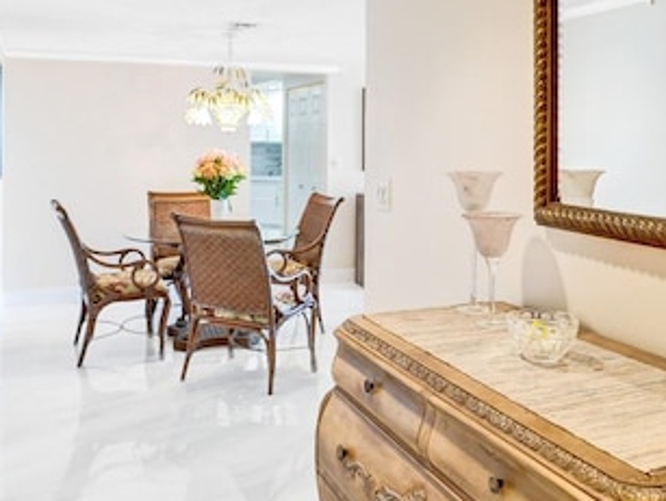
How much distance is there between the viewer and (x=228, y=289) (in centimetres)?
445

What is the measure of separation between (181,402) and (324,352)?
1245 millimetres

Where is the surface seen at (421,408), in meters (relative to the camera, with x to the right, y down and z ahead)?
(0.18, 0.30, 1.50)

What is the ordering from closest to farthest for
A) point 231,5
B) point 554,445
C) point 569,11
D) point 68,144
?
point 554,445 → point 569,11 → point 231,5 → point 68,144

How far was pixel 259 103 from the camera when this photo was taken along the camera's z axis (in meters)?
6.08

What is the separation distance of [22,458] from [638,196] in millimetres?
2907

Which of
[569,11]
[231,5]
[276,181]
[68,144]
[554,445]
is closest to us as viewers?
[554,445]

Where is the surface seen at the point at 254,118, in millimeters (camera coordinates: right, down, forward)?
(-637, -1110, 6234)

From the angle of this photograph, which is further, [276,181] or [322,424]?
[276,181]

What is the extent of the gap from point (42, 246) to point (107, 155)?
97 cm

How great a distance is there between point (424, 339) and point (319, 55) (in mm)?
5331

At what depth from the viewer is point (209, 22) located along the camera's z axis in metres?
4.90

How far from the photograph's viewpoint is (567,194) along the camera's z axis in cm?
187

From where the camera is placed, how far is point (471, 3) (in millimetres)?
2229

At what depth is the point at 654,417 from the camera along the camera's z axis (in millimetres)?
1250

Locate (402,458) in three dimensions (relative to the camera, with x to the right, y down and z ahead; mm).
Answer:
(147, 419, 1595)

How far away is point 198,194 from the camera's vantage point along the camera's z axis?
21.0ft

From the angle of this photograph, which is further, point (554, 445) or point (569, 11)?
point (569, 11)

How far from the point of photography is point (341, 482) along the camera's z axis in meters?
1.87

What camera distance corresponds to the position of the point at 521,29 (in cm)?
201

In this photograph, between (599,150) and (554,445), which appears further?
(599,150)

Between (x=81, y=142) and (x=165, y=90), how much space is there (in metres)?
0.89

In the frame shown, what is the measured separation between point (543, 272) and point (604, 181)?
1.12 feet
